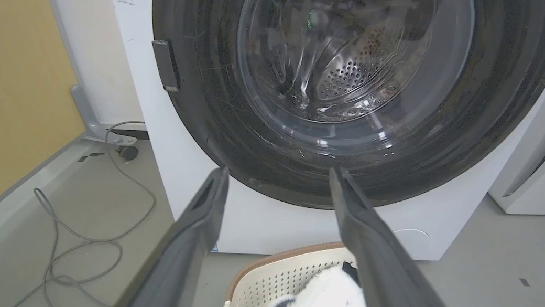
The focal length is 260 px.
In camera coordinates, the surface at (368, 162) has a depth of 40 cm.
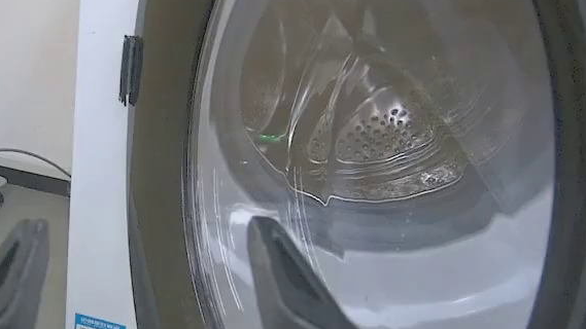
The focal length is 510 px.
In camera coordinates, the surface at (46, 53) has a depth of 99 cm.
